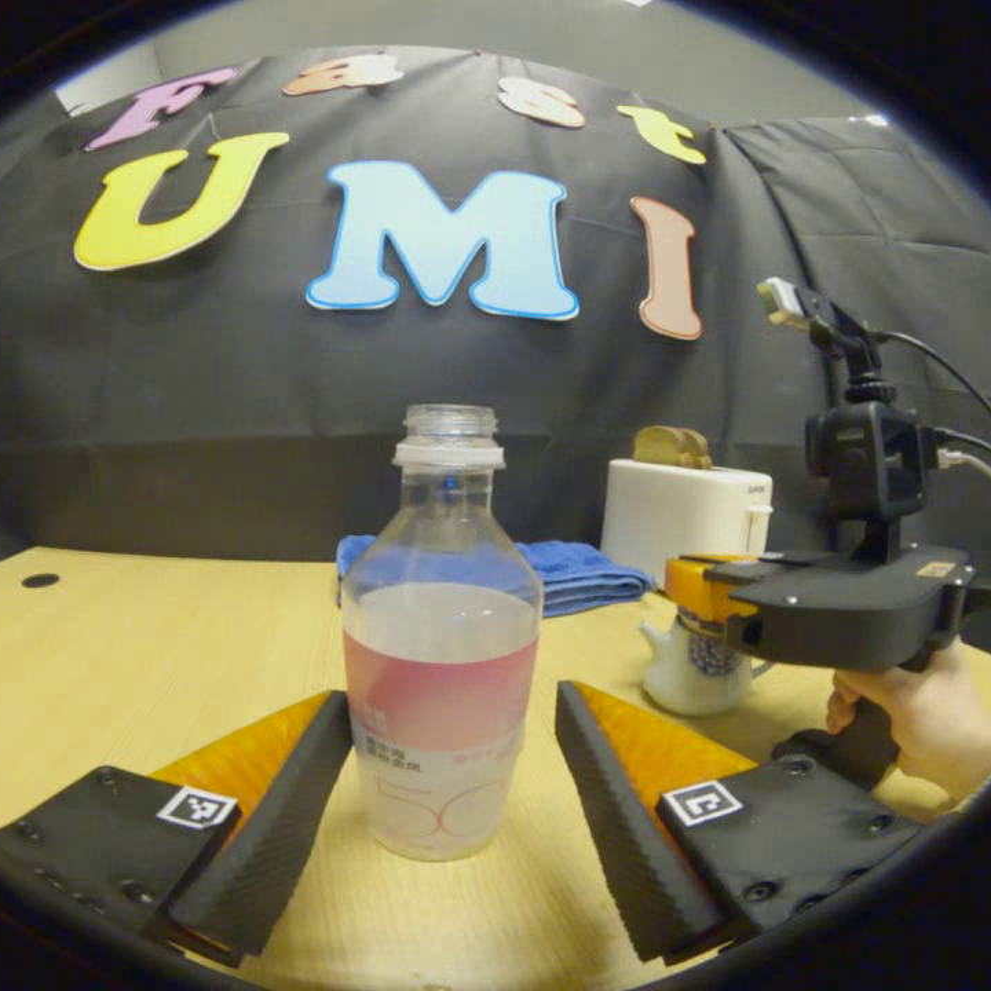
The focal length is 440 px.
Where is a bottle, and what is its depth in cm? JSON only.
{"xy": [445, 593], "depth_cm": 11.2}
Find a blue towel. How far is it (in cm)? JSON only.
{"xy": [585, 582], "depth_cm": 41.5}
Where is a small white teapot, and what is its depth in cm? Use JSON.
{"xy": [701, 672], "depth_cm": 22.1}
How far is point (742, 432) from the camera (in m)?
0.590
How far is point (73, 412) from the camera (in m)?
0.462
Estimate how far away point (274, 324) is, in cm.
48.9
